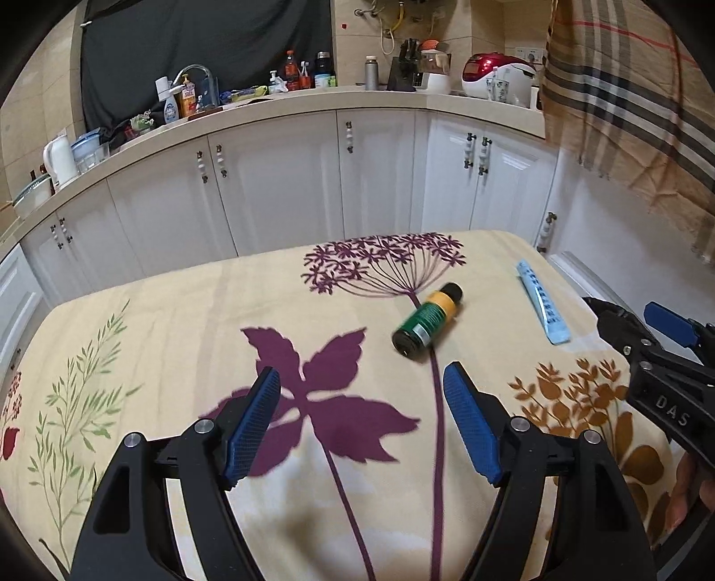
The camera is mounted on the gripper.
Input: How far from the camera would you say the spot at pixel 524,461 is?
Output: about 0.056 m
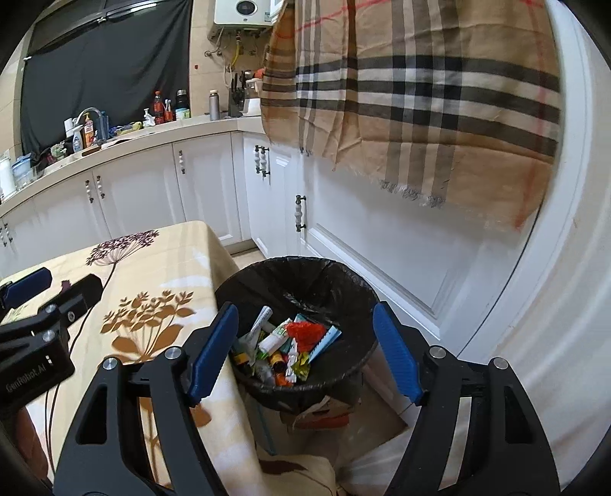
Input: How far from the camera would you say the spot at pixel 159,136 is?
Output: about 0.823 m
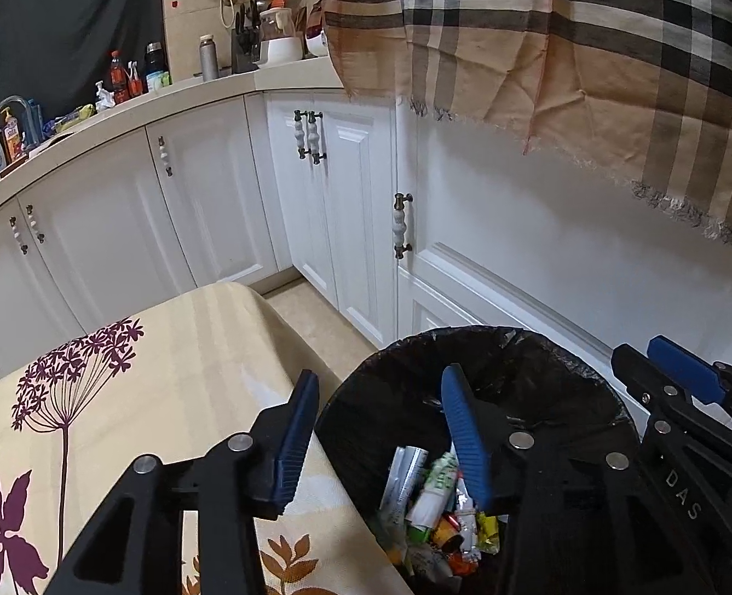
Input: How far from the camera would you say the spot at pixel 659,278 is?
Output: about 0.236 m
